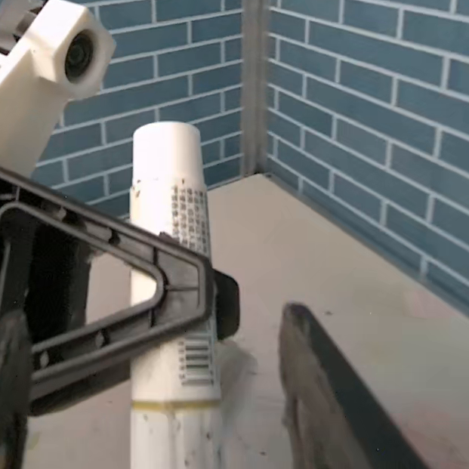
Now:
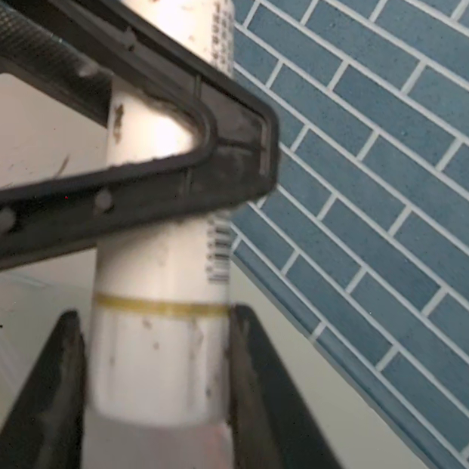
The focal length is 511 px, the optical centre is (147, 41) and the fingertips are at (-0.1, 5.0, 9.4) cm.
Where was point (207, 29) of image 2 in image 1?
[169, 207]
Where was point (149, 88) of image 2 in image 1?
[128, 262]
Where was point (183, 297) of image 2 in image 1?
[164, 397]
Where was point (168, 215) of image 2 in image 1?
[141, 343]
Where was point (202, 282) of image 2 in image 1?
[178, 386]
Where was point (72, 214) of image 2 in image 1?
[85, 350]
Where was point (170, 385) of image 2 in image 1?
[161, 458]
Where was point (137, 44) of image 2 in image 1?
[115, 236]
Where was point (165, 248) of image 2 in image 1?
[152, 365]
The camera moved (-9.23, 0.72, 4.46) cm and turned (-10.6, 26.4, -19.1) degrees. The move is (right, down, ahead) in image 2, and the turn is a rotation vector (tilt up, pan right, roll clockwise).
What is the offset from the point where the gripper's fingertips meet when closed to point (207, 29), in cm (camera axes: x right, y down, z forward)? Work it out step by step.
Match in image 1: (169, 207)
Lens distortion: small
Without the rotation = (169, 207) rotated by (10.6, -26.4, 19.1) degrees = (-118, 77)
Shift in x = -118 − 207 = -325 px
Pixels from centre = -118 − 147 = -265 px
Depth = (focal length × move right − pixels from centre × move ahead) / shift = (511 × (-9.23) − (-265) × 4.46) / (-325) = (-4716.53 − (-1181.9)) / (-325) = -3534.63 / (-325) = 10.9 cm
Right of the camera = (x − centre x) × depth / focal length = (207 − 147) × 10.9 / 511 = 1.3 cm
Down from the camera = (y − centre y) × depth / focal length = (29 − 41) × 10.9 / 511 = -0.3 cm
From the fingertips = (right, down, depth) − fingertips = (1.3, -0.3, 10.9) − (-0.1, 5.0, 9.4) = (1.4, -5.3, 1.5) cm
If I closed now, would that point be between the fingertips? no
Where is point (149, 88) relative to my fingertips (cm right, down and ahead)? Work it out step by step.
Match in image 1: (128, 262)
Lens distortion: small
Without the rotation = (128, 262) rotated by (10.6, -26.4, 19.1) degrees = (-185, 122)
Shift in x = -185 − 149 = -334 px
Pixels from centre = -185 − 147 = -332 px
Depth = (focal length × move right − pixels from centre × move ahead) / shift = (511 × (-9.23) − (-332) × 4.46) / (-334) = (-4716.53 − (-1480.72)) / (-334) = -3235.81 / (-334) = 9.7 cm
Right of the camera = (x − centre x) × depth / focal length = (149 − 147) × 9.7 / 511 = 0.0 cm
Down from the camera = (y − centre y) × depth / focal length = (88 − 41) × 9.7 / 511 = 0.9 cm
From the fingertips = (right, down, depth) − fingertips = (0.0, 0.9, 9.7) − (-0.1, 5.0, 9.4) = (0.1, -4.1, 0.3) cm
If I closed now, would that point be between the fingertips? no
